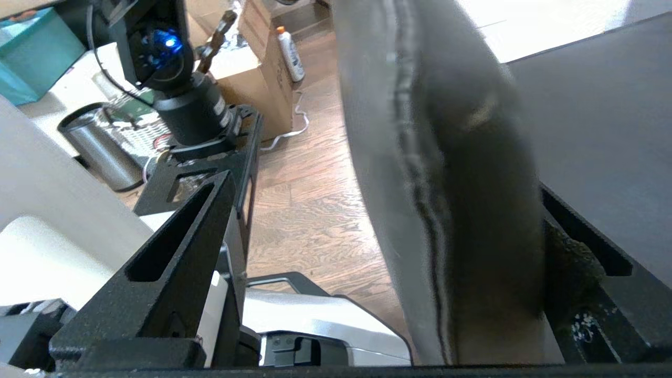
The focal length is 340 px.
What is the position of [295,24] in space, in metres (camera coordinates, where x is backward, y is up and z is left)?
(-2.226, 1.085, 0.276)

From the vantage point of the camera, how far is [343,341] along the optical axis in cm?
58.2

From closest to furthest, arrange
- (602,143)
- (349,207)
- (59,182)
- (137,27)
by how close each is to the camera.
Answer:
(59,182) < (602,143) < (137,27) < (349,207)

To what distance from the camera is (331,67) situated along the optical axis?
1730 millimetres

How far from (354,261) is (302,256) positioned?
0.535ft

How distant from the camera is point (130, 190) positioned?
4.855ft

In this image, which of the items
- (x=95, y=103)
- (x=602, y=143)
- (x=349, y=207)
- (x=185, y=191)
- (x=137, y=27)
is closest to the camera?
(x=602, y=143)

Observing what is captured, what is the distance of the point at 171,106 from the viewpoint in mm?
436

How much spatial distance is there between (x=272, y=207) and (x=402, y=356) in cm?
75.2

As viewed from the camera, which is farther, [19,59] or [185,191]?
[19,59]

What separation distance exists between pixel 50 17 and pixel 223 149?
59.56 inches

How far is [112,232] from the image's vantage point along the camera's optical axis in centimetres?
22.4

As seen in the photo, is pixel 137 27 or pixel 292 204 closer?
pixel 137 27

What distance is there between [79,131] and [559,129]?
1512 mm

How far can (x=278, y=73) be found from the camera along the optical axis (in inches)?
57.79

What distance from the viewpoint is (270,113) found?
4.466 ft

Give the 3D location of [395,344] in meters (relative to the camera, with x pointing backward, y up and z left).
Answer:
(-0.560, -0.256, -0.096)

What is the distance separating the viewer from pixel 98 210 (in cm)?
21.8

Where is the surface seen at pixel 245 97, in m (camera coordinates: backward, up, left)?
(-1.291, 0.350, 0.352)

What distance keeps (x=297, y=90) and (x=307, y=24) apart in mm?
774

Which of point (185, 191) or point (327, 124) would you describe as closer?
point (185, 191)

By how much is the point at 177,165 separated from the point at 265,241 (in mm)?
643

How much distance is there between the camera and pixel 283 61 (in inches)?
63.54
